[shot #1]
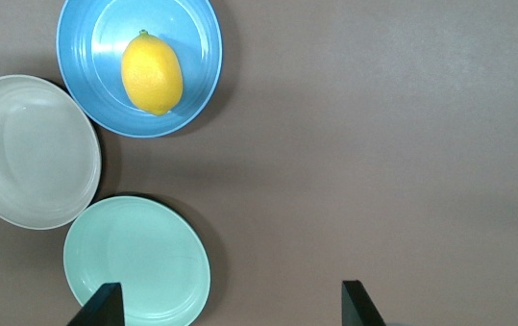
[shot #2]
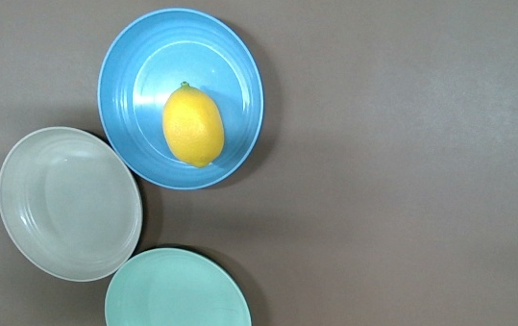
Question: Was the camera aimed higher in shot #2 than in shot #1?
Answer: yes

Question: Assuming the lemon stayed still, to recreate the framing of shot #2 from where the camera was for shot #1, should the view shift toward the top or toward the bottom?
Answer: toward the top

